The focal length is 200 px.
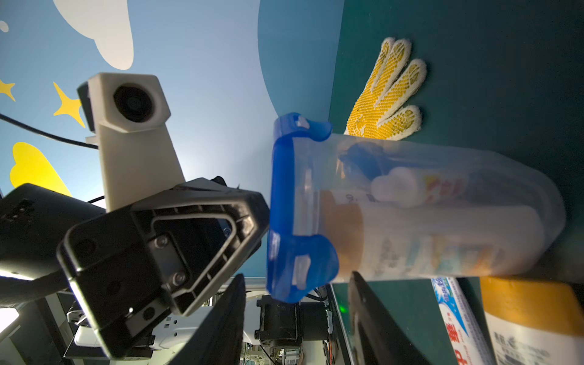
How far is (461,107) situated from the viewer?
161 millimetres

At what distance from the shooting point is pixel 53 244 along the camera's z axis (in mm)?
133

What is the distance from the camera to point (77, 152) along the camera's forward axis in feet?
1.881

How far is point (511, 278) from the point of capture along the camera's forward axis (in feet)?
0.338

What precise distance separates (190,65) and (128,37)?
0.483ft

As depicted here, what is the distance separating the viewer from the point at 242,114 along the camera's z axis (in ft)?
1.866

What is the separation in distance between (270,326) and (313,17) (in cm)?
63.6

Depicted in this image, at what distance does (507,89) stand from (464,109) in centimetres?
2.9

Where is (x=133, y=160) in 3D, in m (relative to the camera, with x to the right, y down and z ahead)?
(-0.093, -0.006, 0.120)

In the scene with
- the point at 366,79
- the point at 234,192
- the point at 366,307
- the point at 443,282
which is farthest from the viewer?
the point at 366,79

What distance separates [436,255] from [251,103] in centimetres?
54.0

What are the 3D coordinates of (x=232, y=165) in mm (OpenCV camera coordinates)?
(-182, -17, 622)

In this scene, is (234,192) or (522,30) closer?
(234,192)

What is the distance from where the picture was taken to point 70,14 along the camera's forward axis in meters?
0.468

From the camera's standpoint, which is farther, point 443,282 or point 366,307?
point 443,282

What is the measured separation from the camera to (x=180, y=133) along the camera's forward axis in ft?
1.895

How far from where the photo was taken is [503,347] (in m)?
0.105
